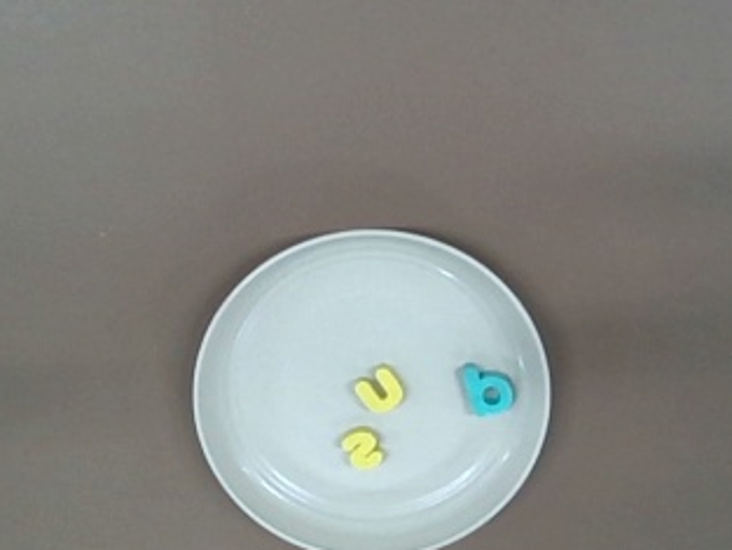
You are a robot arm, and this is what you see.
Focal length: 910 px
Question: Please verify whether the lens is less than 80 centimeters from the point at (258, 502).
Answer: yes

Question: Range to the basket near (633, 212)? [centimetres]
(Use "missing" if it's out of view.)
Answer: missing

